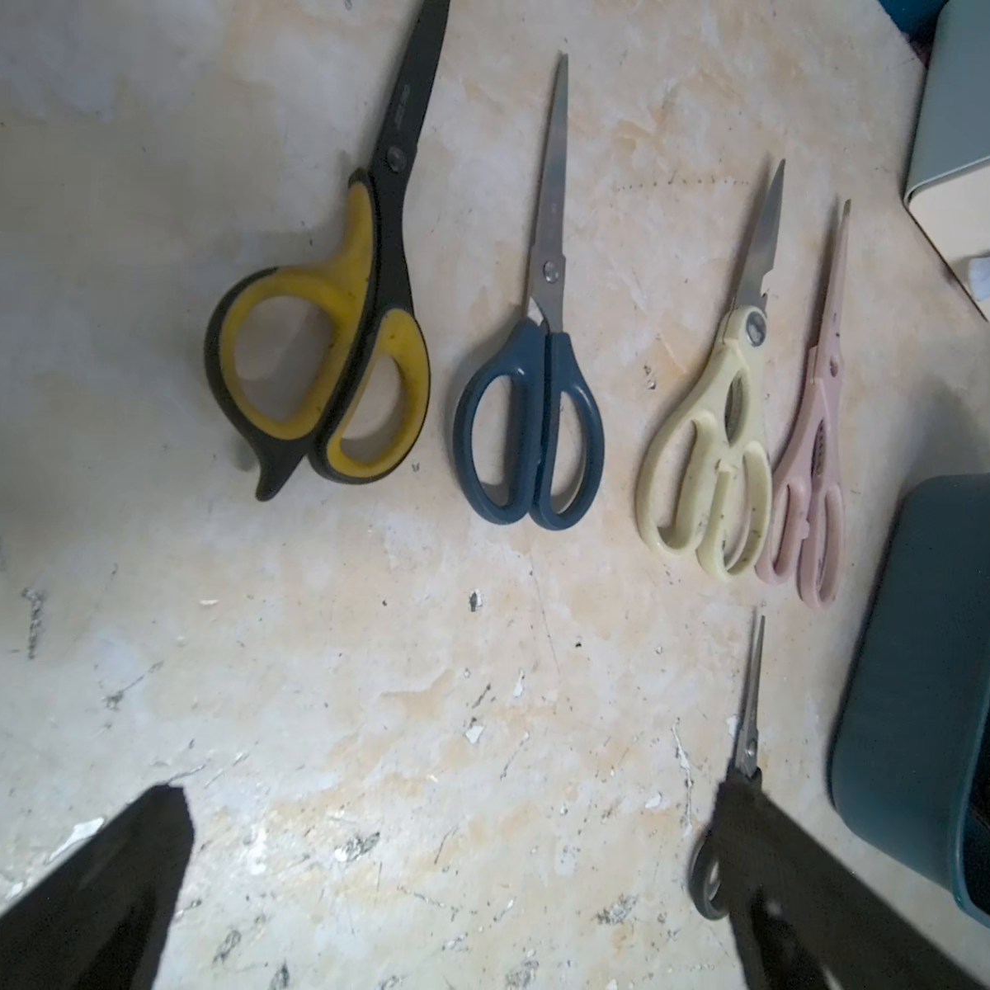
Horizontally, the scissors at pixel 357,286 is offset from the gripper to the left.
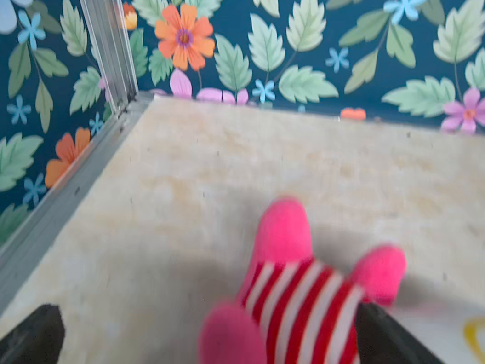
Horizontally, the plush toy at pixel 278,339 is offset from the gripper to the right.
